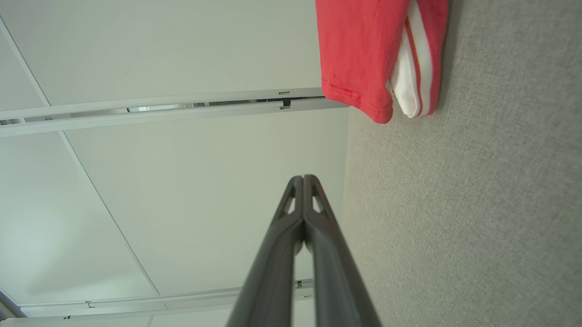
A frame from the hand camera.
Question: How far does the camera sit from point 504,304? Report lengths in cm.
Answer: From the lens, point 504,304 is about 15.5 centimeters away.

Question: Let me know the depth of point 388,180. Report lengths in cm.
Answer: Relative to the camera, point 388,180 sits at a depth of 29.5 centimeters.

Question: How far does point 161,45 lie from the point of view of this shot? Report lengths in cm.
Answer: The range from the camera to point 161,45 is 68.4 centimeters.

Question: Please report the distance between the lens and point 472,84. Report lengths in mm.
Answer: The camera is separated from point 472,84 by 162 millimeters.

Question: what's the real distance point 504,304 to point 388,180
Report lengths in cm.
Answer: Point 388,180 lies at a distance from point 504,304 of about 16.1 centimeters.

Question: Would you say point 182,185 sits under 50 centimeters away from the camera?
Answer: No.

